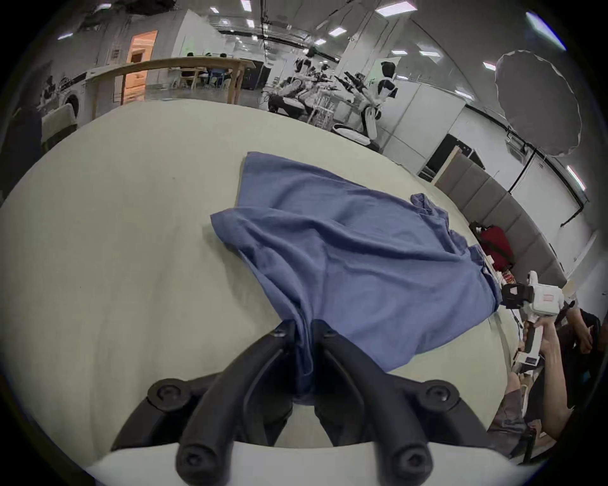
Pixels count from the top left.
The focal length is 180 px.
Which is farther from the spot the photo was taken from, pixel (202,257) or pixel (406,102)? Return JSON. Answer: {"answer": "pixel (406,102)"}
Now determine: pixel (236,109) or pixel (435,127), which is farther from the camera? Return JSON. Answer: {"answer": "pixel (435,127)"}
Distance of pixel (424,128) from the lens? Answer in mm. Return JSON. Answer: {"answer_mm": 2046}
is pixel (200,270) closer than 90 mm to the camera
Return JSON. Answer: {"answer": false}
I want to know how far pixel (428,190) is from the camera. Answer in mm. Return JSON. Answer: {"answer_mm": 786}
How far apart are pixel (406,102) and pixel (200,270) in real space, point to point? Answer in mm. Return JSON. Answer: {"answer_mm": 3861}
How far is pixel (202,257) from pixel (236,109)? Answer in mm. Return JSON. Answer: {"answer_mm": 717}
